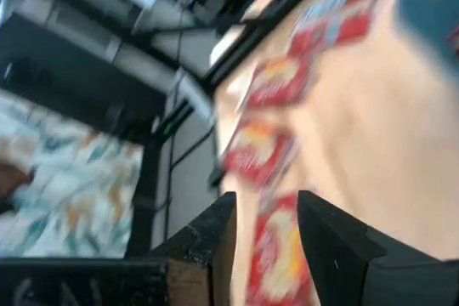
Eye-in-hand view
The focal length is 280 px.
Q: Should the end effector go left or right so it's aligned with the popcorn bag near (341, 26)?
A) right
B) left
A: A) right
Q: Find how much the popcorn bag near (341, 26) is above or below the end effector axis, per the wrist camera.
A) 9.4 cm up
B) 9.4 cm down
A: A) 9.4 cm up
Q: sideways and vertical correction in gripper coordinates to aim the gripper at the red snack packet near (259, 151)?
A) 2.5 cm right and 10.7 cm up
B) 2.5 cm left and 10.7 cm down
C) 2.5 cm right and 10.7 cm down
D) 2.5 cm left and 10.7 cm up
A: C) 2.5 cm right and 10.7 cm down
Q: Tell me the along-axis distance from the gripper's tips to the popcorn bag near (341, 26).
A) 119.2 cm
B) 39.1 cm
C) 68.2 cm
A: B) 39.1 cm
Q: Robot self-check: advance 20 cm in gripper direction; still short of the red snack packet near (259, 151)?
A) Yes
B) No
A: A) Yes
